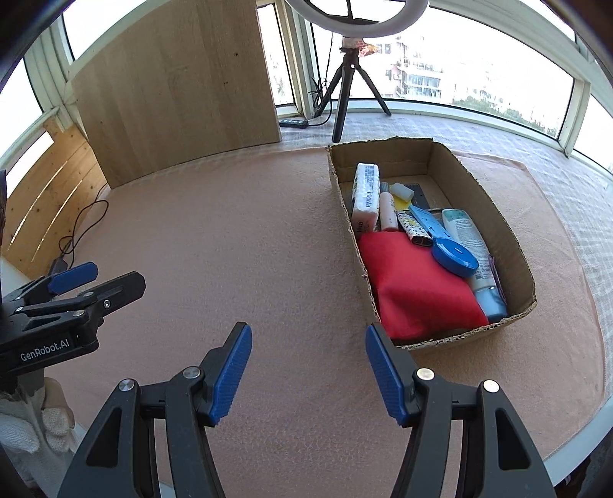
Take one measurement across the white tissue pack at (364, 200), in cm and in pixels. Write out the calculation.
Actual size ≈ 2.7 cm
Opposite edges: (352, 200), (379, 202)
Size in the image = √((379 - 352)² + (202 - 200)²) = 27 px
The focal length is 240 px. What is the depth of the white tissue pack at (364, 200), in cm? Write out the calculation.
Depth = focal length × actual size / size in the image = 240 × 2.7 / 27 = 24.0 cm
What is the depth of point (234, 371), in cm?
8.3
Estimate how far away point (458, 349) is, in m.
0.191
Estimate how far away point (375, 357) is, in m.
0.094
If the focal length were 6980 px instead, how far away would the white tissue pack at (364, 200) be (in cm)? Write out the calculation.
Depth = focal length × actual size / size in the image = 6980 × 2.7 / 27 = 698.0 cm
